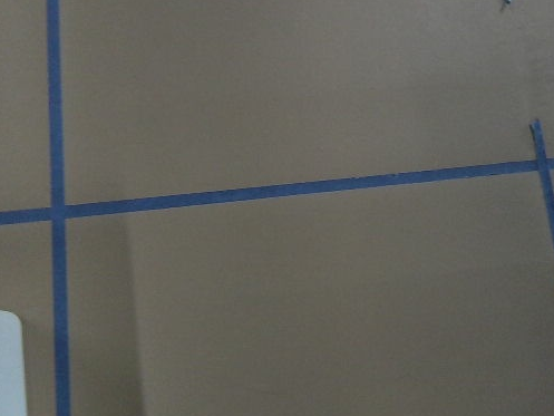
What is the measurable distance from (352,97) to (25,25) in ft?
0.89

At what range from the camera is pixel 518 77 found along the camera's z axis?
450 millimetres

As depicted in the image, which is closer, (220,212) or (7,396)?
(7,396)

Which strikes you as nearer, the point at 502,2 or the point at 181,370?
the point at 181,370

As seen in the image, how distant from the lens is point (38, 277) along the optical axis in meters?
0.39

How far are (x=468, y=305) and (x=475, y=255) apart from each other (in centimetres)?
4.0

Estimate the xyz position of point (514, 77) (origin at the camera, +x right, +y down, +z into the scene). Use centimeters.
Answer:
(21.1, -11.6, 45.0)

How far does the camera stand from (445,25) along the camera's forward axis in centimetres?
45.2

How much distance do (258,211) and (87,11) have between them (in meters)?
0.21

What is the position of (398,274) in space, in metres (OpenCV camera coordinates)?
(0.097, 0.053, 0.412)

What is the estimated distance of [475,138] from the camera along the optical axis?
43.7cm

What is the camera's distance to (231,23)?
1.421 feet

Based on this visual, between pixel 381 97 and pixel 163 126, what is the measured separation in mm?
183

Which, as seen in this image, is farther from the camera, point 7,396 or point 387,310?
point 387,310

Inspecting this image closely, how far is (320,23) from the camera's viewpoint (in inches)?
17.35

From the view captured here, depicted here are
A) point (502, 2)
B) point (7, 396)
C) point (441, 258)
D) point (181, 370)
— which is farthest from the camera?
point (502, 2)

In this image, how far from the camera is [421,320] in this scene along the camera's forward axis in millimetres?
407

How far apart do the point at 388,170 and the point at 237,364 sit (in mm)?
194

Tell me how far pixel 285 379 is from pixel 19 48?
331 millimetres

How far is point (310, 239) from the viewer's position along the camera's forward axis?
0.41 meters

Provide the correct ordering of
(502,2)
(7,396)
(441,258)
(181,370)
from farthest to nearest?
(502,2), (441,258), (181,370), (7,396)

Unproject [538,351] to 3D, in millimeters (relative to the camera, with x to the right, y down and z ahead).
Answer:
(211, 116, 412)

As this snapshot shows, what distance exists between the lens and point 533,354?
41.1 centimetres
